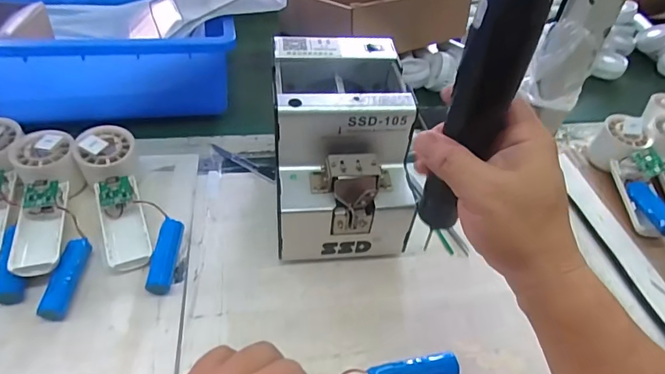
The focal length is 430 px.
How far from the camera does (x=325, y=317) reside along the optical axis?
39.5 centimetres

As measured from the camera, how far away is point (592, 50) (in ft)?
1.621

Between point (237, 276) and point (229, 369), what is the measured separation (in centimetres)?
14.1

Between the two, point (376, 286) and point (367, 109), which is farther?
point (376, 286)

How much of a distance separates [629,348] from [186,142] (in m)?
0.479

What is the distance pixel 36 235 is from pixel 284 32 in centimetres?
52.9

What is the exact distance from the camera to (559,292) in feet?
0.851

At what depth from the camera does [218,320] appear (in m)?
0.383

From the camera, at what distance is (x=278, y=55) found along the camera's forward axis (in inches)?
16.46

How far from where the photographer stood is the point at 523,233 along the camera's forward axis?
259 mm

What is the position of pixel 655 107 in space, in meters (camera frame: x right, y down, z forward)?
(0.452, -0.111, 0.599)

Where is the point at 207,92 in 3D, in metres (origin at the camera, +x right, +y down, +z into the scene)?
(-0.158, -0.120, 0.553)

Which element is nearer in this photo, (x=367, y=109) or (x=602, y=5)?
(x=367, y=109)

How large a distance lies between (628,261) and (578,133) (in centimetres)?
23.7

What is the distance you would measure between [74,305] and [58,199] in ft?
0.353

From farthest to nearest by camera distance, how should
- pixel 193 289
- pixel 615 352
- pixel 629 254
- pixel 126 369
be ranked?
pixel 629 254 → pixel 193 289 → pixel 126 369 → pixel 615 352

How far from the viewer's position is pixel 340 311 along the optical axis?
1.312 ft

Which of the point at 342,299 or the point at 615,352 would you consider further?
the point at 342,299

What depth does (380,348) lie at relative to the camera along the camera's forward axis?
0.374m

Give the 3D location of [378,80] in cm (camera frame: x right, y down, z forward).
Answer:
(4.8, -11.1, 45.2)

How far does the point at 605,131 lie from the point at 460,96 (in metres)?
0.356

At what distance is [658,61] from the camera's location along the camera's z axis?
78.8 centimetres

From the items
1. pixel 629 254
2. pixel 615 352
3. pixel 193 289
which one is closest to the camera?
pixel 615 352
